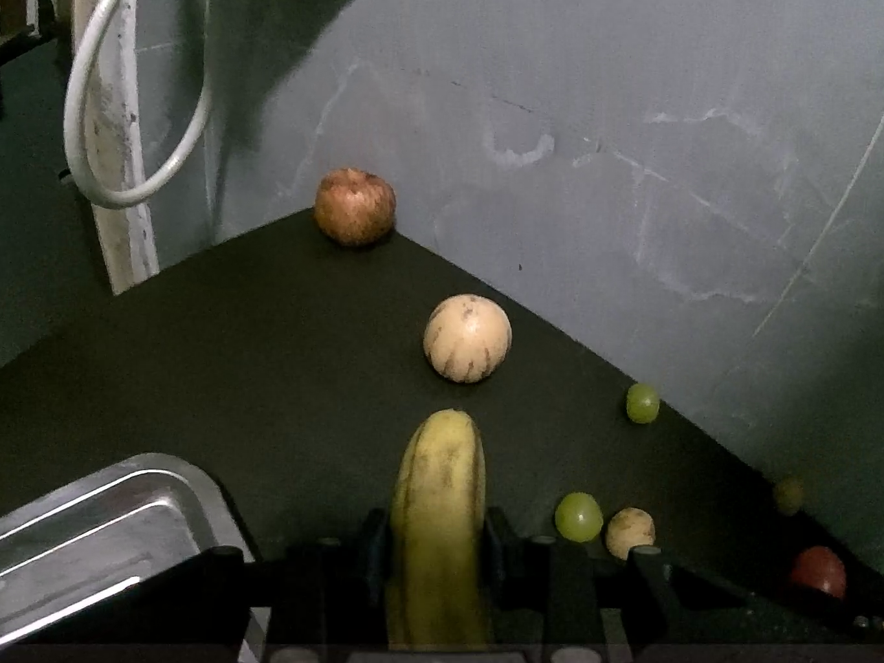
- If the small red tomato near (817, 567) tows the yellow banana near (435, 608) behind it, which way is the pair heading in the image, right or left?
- Right
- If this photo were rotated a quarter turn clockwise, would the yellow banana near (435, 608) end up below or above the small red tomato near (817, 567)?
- Above
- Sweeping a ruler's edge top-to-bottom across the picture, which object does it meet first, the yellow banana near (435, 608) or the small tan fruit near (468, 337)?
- The small tan fruit
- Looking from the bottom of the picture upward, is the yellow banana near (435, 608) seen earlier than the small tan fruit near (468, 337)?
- Yes
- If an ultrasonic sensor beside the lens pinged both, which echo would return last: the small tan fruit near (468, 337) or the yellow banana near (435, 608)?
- The small tan fruit
